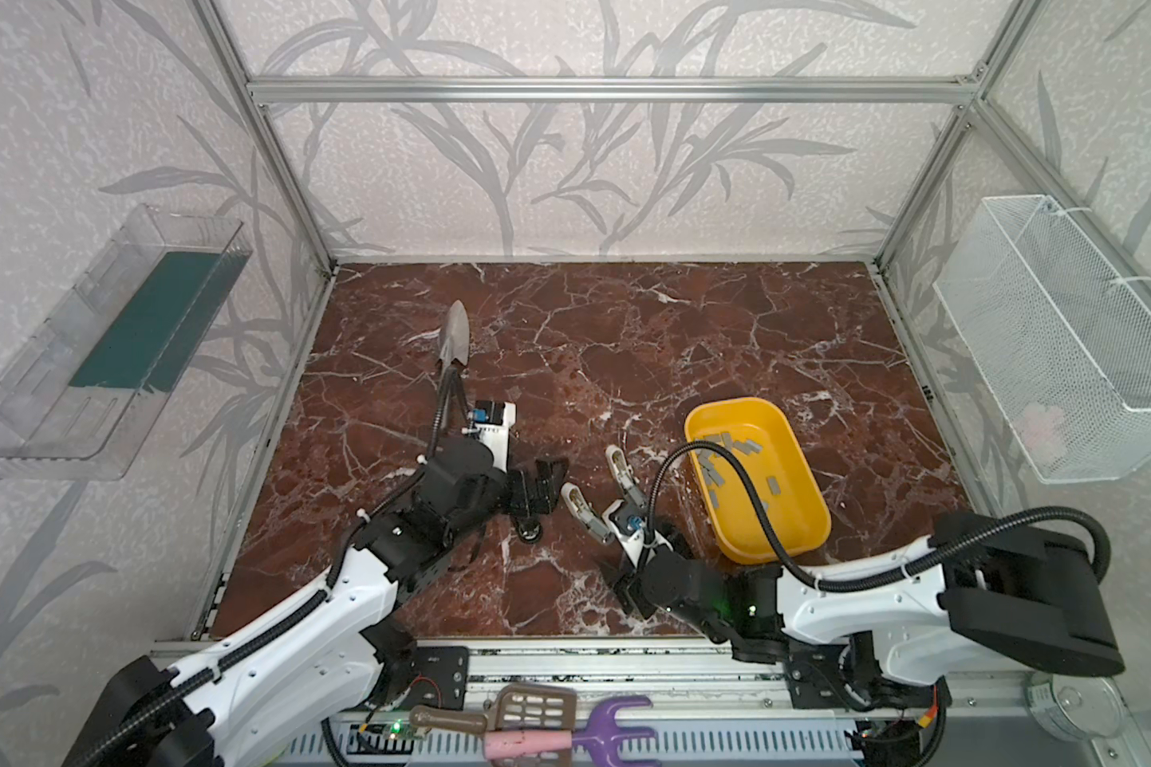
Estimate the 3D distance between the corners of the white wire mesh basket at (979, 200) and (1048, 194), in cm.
10.0
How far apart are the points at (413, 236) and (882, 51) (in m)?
0.923
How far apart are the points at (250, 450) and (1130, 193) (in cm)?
134.3
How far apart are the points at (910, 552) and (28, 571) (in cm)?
86.6
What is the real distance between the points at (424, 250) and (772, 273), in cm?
74.1
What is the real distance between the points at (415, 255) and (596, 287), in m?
0.402
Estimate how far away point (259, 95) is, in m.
0.956
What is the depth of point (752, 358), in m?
1.083
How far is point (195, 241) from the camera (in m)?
0.884
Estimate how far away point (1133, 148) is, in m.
0.732
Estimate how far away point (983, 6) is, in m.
0.884
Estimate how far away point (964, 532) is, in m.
0.471
